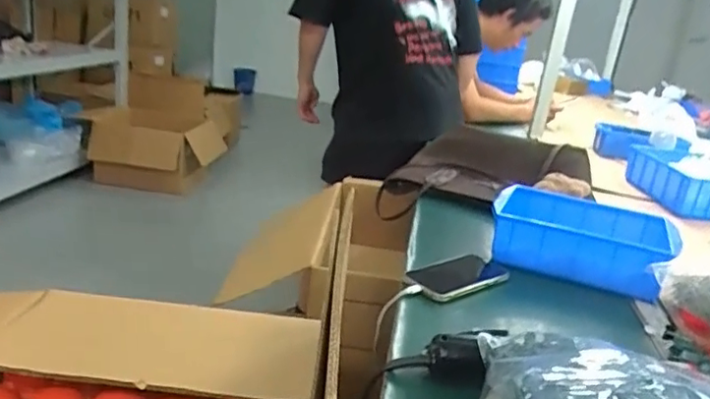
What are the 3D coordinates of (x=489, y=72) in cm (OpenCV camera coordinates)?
(51.1, -48.5, 229.1)

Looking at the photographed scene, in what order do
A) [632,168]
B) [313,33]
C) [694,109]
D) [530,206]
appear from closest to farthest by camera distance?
[530,206] < [632,168] < [313,33] < [694,109]

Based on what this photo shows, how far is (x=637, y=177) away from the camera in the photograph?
140.0 cm

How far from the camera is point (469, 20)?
172.6 centimetres

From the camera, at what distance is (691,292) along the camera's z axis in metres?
0.68

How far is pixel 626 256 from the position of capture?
0.81 meters

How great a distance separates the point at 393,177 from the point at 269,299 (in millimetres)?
354

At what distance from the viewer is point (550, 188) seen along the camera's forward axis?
41.62 inches

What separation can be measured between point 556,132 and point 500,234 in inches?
52.31

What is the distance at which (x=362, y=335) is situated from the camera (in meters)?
0.98

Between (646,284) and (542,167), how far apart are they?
39.4cm

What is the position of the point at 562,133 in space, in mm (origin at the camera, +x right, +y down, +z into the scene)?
(718, -230, 2089)

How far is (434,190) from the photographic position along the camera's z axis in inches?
44.89

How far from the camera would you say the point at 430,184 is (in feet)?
3.78

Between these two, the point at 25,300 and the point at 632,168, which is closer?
the point at 25,300

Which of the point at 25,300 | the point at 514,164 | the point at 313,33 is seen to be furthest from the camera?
the point at 313,33

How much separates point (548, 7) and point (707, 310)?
1.47 meters

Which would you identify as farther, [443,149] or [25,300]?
[443,149]

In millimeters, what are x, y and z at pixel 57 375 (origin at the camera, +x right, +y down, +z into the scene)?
(-310, 184, 627)

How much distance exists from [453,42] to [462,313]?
3.419 feet

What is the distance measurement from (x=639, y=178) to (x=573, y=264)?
0.68 m

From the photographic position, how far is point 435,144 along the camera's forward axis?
4.145 feet

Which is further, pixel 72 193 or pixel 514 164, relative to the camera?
pixel 72 193
